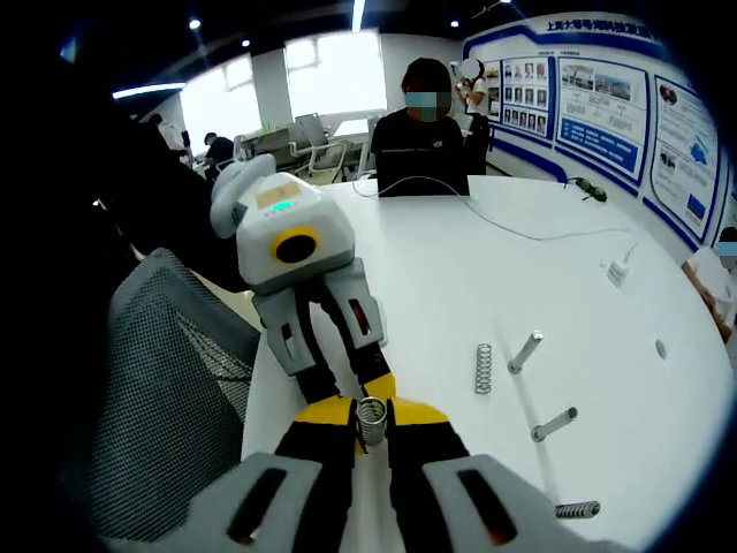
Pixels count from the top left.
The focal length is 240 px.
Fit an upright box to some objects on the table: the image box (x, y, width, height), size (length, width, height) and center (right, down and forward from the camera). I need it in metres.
metal peg: [508, 331, 36, 43], [0.014, 0.011, 0.058], [0.147, 0.073, 0.188] m

